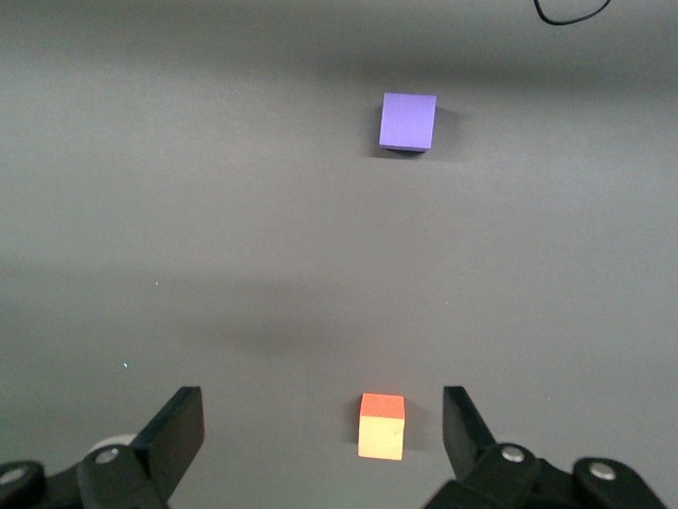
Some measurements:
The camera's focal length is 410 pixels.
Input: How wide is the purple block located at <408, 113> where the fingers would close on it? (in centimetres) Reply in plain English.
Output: To fit around the purple block located at <408, 113>, the fingers should spread 6.1 centimetres.
